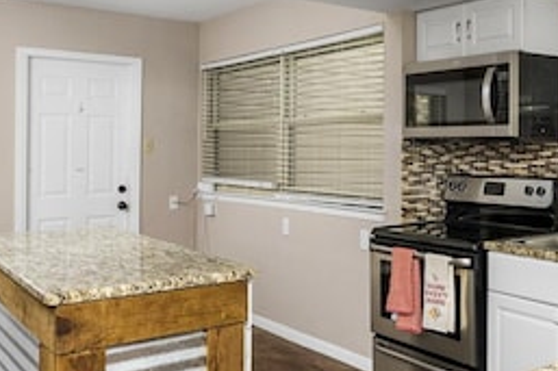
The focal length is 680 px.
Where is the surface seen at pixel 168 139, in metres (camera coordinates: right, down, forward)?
(-0.89, -0.39, 5.82)

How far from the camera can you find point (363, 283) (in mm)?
4185

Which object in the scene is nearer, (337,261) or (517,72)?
(517,72)

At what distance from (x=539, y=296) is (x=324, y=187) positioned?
2044 millimetres

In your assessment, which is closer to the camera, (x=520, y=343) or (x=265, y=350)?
(x=520, y=343)

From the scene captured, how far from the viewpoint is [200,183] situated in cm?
595

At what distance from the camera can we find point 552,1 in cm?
327

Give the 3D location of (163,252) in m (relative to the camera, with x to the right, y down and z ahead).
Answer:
(-0.43, 0.26, 2.76)

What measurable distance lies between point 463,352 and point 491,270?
40 centimetres

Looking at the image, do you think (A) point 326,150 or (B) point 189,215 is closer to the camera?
(A) point 326,150

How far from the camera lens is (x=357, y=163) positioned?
438cm

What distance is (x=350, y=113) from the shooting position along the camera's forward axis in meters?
4.38

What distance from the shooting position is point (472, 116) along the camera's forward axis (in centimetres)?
333

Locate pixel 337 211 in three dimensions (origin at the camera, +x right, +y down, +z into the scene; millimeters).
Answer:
(394, 162, 4414)

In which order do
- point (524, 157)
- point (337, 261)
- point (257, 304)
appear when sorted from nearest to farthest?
point (524, 157) → point (337, 261) → point (257, 304)

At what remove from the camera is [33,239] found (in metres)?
3.08

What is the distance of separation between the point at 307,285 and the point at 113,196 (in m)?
1.83

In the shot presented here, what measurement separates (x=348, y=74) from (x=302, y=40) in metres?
0.49

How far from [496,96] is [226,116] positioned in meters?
2.93

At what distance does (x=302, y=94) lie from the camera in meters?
4.83

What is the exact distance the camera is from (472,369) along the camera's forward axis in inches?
122

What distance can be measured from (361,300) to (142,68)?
2.72 metres

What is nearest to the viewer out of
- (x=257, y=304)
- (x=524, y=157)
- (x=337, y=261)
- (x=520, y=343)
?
(x=520, y=343)
